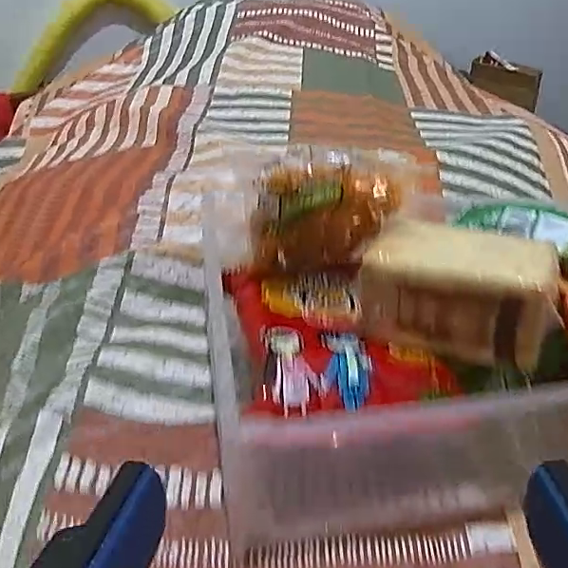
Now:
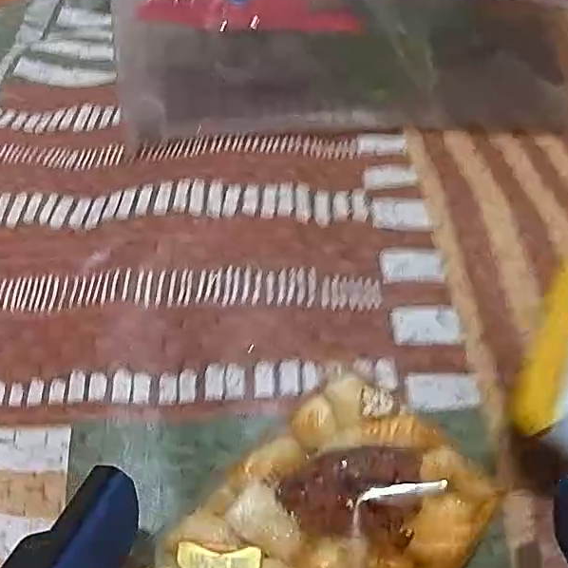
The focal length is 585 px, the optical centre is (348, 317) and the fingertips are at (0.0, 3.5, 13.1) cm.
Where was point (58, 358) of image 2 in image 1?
out of view
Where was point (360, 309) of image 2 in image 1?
out of view
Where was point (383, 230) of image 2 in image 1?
out of view
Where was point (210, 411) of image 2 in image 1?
out of view
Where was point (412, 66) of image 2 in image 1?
[526, 453]
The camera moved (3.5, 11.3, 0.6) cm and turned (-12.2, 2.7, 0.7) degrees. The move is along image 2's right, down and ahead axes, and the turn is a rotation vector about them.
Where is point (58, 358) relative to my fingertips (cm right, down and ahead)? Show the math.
Match in image 1: out of view, so can't triangulate
Depth ~ 15.2 cm
Right of the camera ~ -8.3 cm
Down from the camera ~ 1.2 cm
From the fingertips = (right, down, depth) - fingertips = (-8.3, 1.2, 15.2) - (0.0, 3.5, 13.1) = (-8.3, -2.3, 2.1) cm
Between the fingers? no
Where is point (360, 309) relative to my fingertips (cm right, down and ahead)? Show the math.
Match in image 1: out of view, so can't triangulate
Depth ~ 17.4 cm
Right of the camera = (x - centre x) * depth / focal length = (360 - 348) * 17.4 / 585 = 0.4 cm
Down from the camera = (y - centre y) * depth / focal length = (309 - 317) * 17.4 / 585 = -0.2 cm
From the fingertips = (right, down, depth) - fingertips = (0.4, -0.2, 17.4) - (0.0, 3.5, 13.1) = (0.4, -3.7, 4.3) cm
Between the fingers? no
